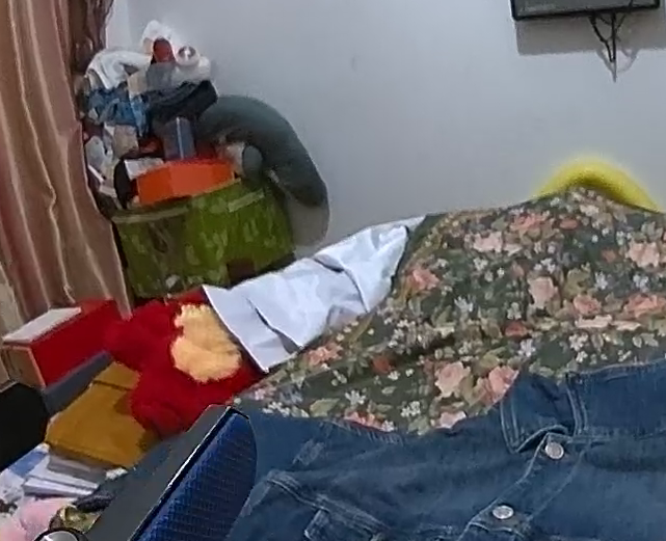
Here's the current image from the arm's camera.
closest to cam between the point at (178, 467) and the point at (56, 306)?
the point at (178, 467)
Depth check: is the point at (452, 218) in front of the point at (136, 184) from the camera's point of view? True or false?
true
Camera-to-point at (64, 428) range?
about 932 millimetres
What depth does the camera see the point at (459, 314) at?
about 888 millimetres
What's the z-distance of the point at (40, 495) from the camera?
about 895 millimetres
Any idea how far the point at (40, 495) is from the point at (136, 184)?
about 1144 millimetres
